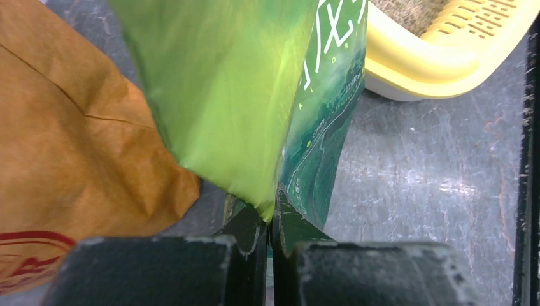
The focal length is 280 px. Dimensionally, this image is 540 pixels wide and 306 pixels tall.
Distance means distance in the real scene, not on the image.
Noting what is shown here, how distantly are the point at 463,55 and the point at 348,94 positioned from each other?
0.158 meters

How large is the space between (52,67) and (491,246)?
0.465 m

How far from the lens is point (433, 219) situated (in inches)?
12.22

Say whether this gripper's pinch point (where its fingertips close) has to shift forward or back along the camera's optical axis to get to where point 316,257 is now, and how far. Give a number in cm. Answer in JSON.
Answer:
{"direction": "back", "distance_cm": 11.6}

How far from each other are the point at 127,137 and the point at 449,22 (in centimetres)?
34.6

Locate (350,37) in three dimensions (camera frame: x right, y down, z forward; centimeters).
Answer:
(4.4, -6.7, 16.0)

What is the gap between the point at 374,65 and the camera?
0.270 m

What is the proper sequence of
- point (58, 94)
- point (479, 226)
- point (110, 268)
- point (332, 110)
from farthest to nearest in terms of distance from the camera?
point (479, 226) → point (58, 94) → point (332, 110) → point (110, 268)

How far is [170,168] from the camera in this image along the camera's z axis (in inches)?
11.99

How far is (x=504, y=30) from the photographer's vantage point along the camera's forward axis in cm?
26.1

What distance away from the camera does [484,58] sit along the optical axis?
25.7 cm

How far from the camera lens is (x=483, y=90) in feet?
1.126

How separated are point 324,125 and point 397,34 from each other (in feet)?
0.494

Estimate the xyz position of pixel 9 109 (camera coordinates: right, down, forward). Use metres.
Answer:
(-0.174, -0.029, 0.179)

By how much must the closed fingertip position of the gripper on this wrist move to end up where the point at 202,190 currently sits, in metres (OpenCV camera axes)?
(-0.086, 0.027, 0.190)

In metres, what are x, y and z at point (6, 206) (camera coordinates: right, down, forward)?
(-0.162, 0.032, 0.166)

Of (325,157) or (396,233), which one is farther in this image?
(396,233)

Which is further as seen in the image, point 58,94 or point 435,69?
point 435,69

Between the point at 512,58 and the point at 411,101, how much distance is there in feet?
0.471

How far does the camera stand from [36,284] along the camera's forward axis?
25.5 centimetres

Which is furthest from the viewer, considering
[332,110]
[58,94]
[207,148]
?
[58,94]

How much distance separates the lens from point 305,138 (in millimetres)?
153

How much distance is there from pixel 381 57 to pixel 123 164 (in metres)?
0.273

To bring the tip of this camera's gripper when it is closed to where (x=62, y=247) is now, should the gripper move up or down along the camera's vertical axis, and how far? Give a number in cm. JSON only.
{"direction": "down", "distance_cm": 5.2}

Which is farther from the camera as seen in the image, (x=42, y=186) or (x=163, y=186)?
(x=163, y=186)

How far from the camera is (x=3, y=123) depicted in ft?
0.568

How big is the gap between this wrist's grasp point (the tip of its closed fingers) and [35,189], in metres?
0.157
